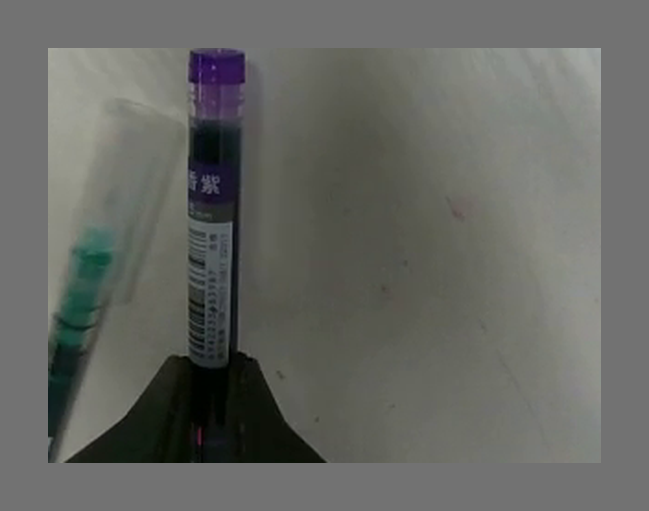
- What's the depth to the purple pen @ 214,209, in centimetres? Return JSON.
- {"result_cm": 12.8}
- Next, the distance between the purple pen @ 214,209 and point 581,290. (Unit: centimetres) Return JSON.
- {"result_cm": 7.2}
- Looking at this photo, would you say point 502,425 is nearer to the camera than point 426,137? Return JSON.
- {"result": false}
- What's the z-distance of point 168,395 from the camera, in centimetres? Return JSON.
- {"result_cm": 11.6}
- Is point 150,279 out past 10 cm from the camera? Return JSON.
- {"result": true}
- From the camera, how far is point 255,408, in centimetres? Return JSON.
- {"result_cm": 11.2}
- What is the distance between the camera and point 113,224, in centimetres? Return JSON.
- {"result_cm": 14.8}
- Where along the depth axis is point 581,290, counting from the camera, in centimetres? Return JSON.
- {"result_cm": 14.4}
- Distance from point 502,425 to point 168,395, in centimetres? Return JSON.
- {"result_cm": 7.7}
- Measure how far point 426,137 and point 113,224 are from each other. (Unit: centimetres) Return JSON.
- {"result_cm": 6.5}
